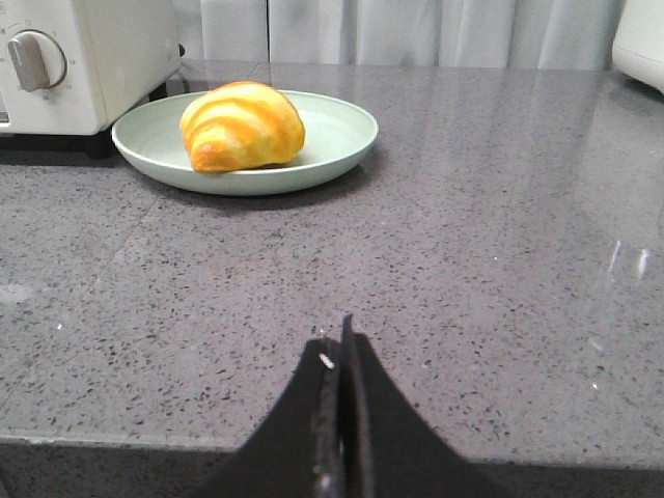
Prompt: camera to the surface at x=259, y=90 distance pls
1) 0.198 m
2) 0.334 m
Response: 2

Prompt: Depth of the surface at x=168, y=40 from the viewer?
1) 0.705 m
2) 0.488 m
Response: 2

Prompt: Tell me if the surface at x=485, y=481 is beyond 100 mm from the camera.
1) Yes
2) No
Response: 2

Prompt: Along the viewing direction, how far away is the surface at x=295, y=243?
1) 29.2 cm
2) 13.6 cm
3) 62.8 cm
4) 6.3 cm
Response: 1

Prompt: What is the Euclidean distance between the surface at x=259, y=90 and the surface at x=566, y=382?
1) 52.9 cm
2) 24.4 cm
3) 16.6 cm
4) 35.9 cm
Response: 2

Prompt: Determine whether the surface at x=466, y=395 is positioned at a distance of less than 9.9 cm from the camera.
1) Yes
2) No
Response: 2

